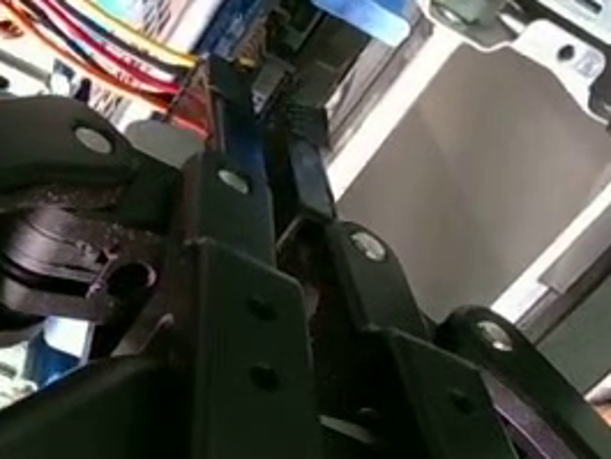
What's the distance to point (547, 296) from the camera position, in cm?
18.1 cm.
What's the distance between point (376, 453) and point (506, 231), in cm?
12.7 cm.
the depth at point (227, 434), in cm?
7.4 cm.
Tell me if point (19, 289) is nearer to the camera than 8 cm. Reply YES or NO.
NO.
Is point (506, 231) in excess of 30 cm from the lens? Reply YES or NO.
NO.
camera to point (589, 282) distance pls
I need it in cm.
17.7 cm.
